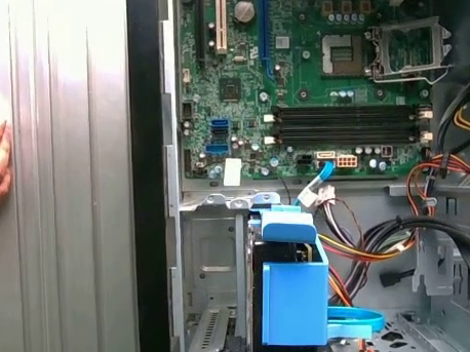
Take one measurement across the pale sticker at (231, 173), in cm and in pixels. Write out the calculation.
Actual size ≈ 2.5 cm
Edge pixels: (231, 186), (233, 158)
Size in the image = √((233 − 231)² + (186 − 158)²) = 28 px
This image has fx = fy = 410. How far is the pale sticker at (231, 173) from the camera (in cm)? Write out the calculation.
Depth = focal length × actual size ÷ size in the image = 410 × 2.5 ÷ 28 = 36.6 cm
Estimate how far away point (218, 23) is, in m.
0.384
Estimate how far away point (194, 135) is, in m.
0.401
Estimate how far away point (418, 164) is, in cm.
39.6
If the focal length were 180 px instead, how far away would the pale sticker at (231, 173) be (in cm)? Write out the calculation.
Depth = focal length × actual size ÷ size in the image = 180 × 2.5 ÷ 28 = 16.1 cm
